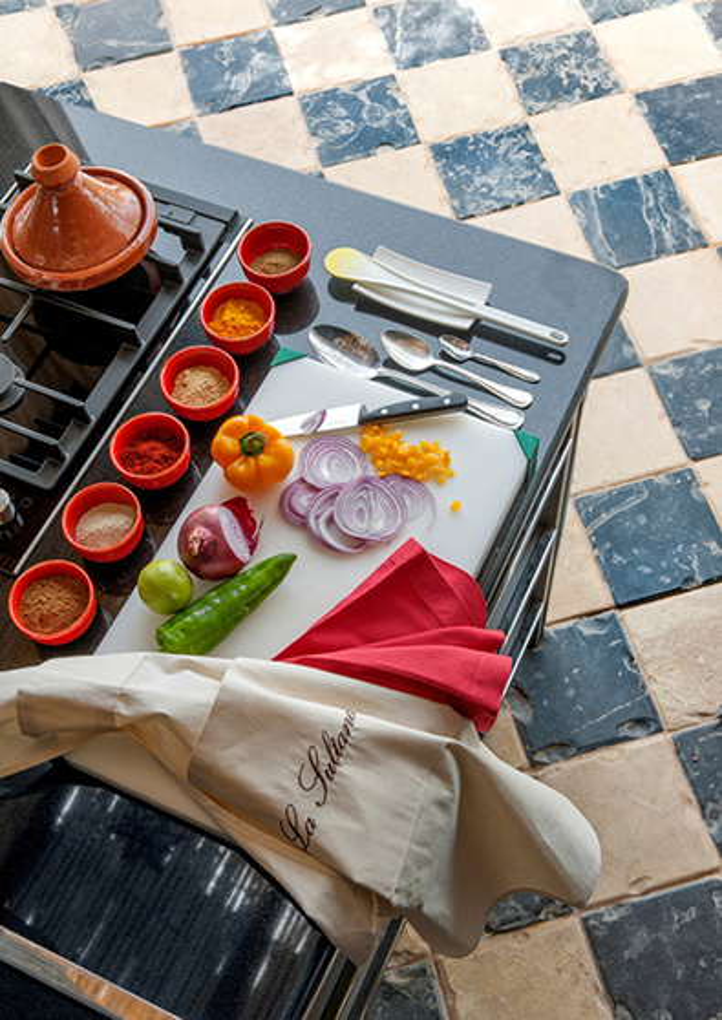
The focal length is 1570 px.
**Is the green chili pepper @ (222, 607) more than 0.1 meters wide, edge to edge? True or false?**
False

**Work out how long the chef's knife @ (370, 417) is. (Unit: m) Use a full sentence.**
Taking its longest dimension, the chef's knife @ (370, 417) measures about 0.2 meters.

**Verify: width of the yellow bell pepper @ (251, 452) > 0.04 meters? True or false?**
True

